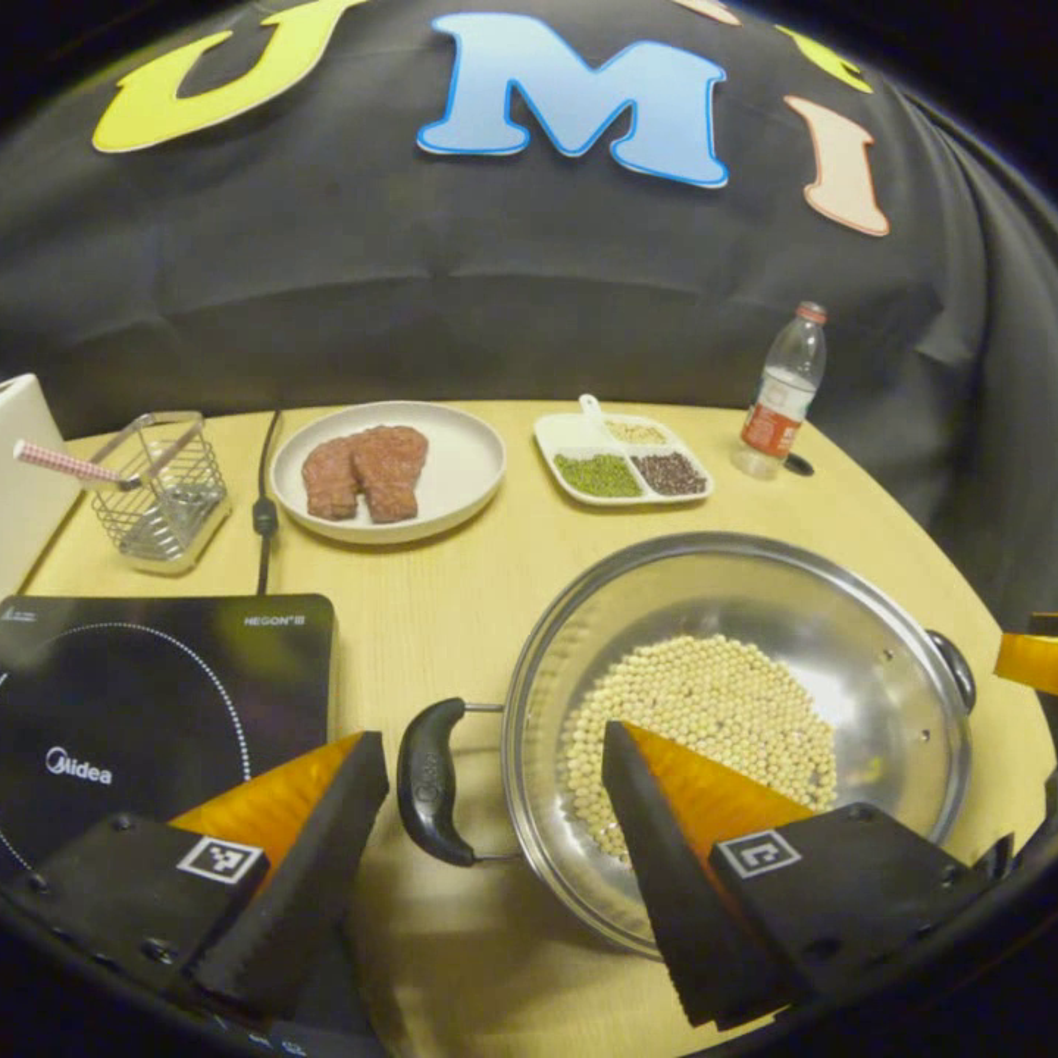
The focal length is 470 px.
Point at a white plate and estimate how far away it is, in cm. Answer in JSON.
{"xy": [460, 479], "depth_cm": 44.8}
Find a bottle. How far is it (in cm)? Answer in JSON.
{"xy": [794, 365], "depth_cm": 38.7}
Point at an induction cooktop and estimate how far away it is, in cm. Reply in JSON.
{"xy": [140, 700], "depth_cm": 19.2}
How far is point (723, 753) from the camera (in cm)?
22.7
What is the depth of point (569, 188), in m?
0.381
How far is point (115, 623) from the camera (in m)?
0.230
